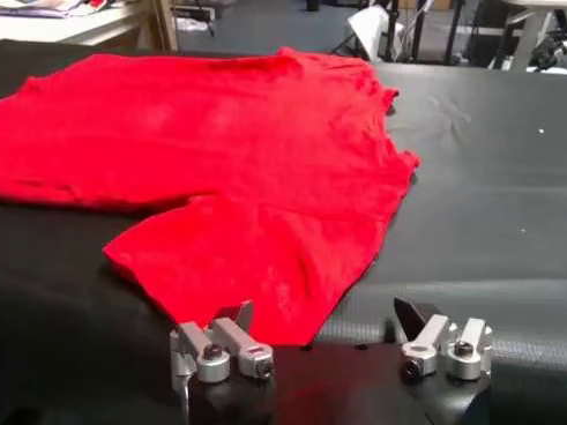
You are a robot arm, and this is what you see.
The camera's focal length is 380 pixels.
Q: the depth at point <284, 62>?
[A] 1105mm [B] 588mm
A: B
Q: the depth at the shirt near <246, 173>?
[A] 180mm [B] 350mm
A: B
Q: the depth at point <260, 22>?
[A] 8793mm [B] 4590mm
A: B
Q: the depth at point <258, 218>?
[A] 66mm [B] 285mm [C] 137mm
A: B
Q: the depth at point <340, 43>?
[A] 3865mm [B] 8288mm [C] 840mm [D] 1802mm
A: A
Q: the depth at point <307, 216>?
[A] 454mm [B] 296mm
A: B
